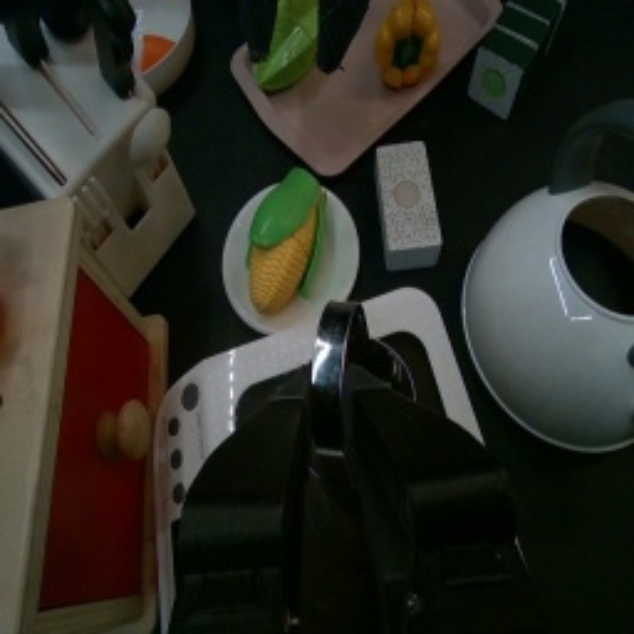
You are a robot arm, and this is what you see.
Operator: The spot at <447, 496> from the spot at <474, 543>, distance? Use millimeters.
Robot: 8 mm.
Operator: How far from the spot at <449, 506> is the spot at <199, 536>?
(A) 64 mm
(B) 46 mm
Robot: B
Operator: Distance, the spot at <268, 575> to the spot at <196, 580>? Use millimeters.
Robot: 13 mm.
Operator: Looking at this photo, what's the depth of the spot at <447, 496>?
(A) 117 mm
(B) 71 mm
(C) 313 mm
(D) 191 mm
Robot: B
